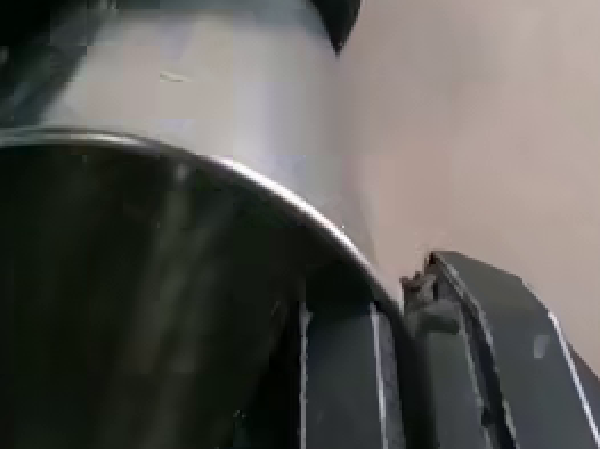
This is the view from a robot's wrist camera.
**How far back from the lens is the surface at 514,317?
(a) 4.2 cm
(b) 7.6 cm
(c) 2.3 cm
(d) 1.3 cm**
(b)

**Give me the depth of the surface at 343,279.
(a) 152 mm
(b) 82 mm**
(b)

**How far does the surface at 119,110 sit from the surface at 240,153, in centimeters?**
1.1 cm

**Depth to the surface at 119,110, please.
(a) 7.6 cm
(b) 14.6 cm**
(a)

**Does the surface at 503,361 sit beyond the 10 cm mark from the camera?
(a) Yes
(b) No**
(b)

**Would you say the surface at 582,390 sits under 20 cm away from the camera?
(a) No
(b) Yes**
(b)

